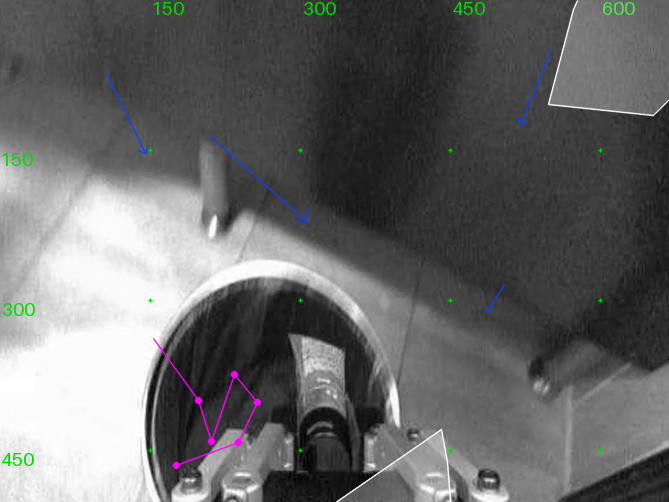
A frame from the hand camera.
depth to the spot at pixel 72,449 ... 578mm
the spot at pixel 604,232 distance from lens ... 504mm
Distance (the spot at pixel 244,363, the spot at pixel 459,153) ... 317mm
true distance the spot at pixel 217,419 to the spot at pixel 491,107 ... 411mm
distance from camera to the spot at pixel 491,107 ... 455mm
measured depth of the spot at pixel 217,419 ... 542mm
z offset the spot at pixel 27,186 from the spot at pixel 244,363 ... 177mm
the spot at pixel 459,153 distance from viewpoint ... 501mm
